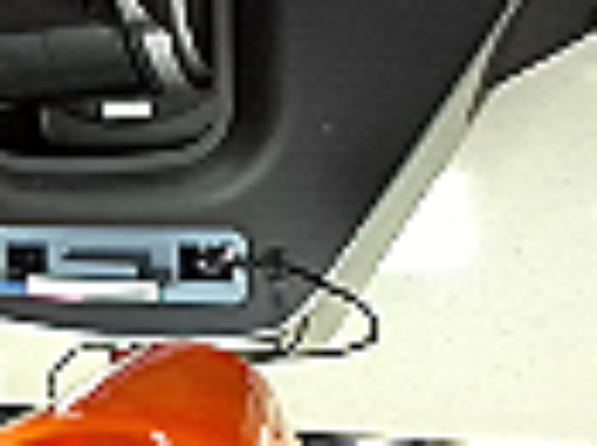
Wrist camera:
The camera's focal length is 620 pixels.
(1) Looking at this photo, what's the depth of point [524, 291]?
Solution: That's 73.3 centimetres.
(2) How far away from the viewer does point [92, 147] sit?
Solution: Point [92, 147] sits about 50.1 centimetres away.
(3) What is the distance between the camera and point [566, 435]?
Solution: It's about 74.4 centimetres away.
(4) How far into the scene is point [140, 209], counting from the camera?
Solution: It's about 45.0 centimetres away.
(5) is point [586, 415] behind point [346, 126] depth-wise
Yes or no?
Solution: Yes
